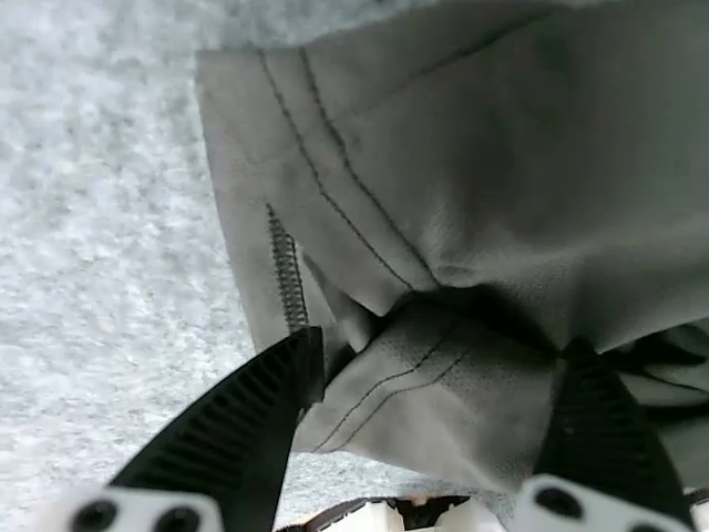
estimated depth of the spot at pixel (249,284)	13.3 centimetres
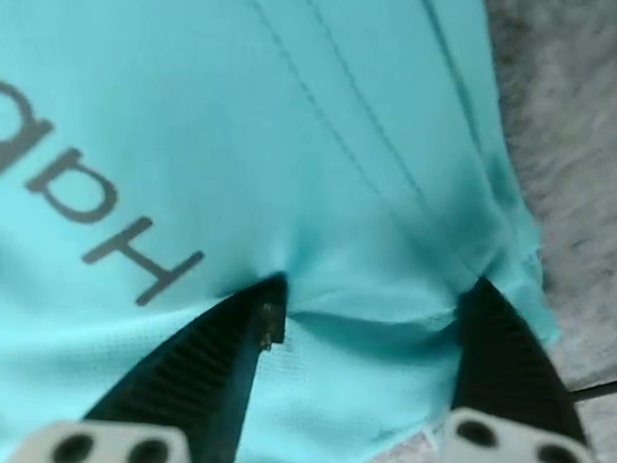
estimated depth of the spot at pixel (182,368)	9.3 centimetres
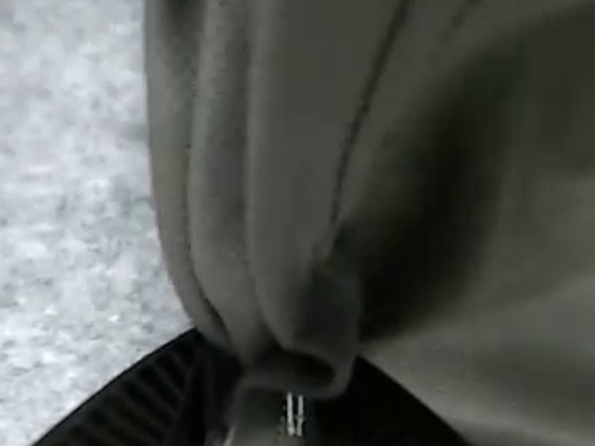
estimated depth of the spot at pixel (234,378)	11.7 centimetres
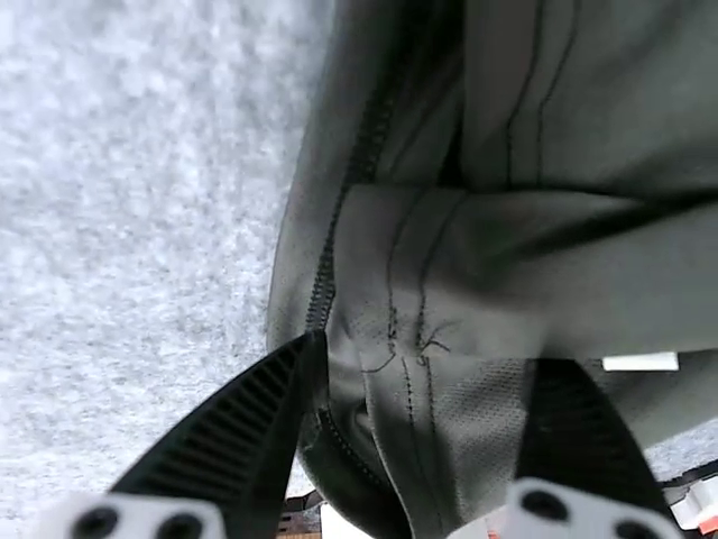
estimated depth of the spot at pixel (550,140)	10.2 centimetres
